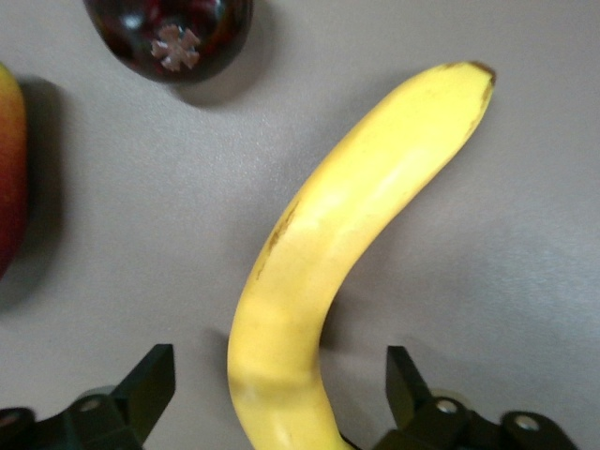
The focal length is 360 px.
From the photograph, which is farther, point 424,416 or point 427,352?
point 427,352

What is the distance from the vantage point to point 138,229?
179 millimetres

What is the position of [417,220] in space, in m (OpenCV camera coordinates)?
(0.052, -0.004, 0.165)

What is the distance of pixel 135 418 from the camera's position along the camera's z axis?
4.57 inches

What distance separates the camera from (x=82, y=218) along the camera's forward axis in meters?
0.181

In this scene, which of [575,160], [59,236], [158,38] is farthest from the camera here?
[59,236]

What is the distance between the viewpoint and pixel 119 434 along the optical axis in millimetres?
86

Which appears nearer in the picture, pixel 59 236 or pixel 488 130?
pixel 488 130

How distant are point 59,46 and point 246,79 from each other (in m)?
0.095

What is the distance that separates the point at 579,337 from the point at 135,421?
184 mm

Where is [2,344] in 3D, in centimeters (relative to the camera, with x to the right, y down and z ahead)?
(-15.8, 6.1, 19.0)

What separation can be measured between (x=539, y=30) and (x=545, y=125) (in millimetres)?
41

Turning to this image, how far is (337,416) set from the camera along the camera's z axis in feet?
0.572

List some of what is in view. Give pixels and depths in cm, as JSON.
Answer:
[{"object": "banana", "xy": [350, 239], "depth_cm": 13.3}]

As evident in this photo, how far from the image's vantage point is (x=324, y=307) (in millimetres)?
137

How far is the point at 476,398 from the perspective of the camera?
6.59 inches

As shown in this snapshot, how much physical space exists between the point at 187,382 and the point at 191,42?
154 millimetres

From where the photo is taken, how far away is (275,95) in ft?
0.551
